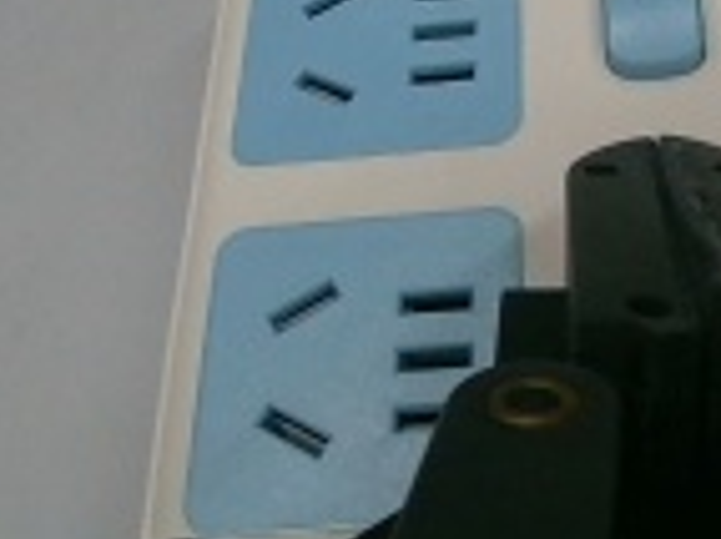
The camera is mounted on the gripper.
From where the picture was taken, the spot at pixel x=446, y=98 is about 5.0 in away.
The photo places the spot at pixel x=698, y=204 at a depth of 3.5 in.
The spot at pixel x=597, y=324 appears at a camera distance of 3.0 in.
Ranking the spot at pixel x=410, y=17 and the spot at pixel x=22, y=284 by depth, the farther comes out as the spot at pixel x=22, y=284.
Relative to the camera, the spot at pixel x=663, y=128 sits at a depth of 4.7 in.
